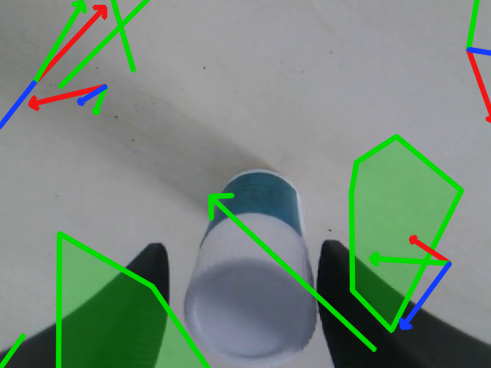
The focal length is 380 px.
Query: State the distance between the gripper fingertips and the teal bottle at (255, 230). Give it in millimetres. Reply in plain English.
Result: Roughly 17 millimeters.
